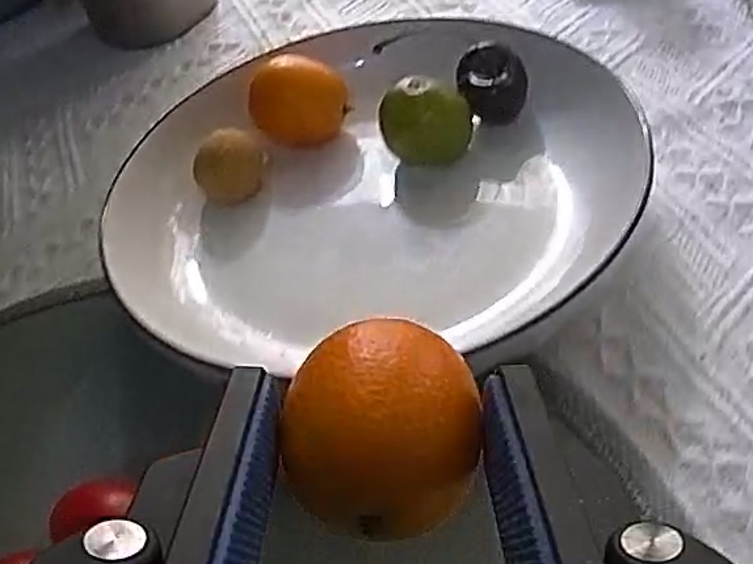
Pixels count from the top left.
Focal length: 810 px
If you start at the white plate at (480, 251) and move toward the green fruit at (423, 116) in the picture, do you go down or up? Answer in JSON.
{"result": "up"}
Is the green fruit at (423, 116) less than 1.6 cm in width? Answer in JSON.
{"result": false}
